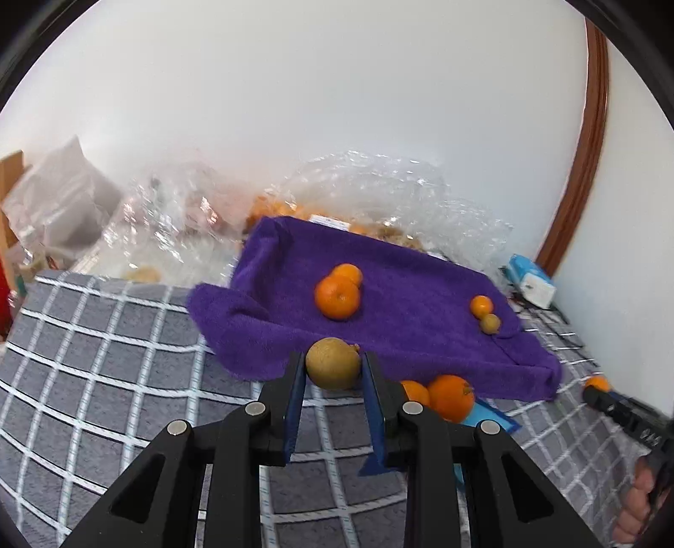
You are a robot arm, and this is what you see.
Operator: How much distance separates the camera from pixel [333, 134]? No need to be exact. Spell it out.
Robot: Forty centimetres
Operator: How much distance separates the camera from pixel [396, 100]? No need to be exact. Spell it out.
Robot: Thirty-eight centimetres
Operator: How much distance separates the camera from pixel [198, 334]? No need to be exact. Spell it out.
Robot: Eighteen centimetres
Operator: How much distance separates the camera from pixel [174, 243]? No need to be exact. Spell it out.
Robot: Twenty-four centimetres
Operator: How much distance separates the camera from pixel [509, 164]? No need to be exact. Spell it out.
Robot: Forty-six centimetres
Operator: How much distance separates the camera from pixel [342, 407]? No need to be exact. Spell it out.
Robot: Sixteen centimetres
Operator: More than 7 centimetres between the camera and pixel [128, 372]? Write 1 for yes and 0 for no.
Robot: 1
